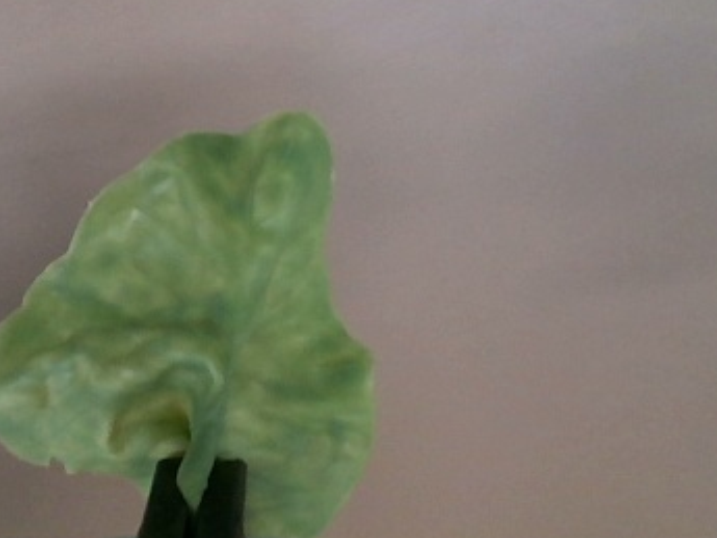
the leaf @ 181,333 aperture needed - 6.4 cm
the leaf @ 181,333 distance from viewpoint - 15.7 cm
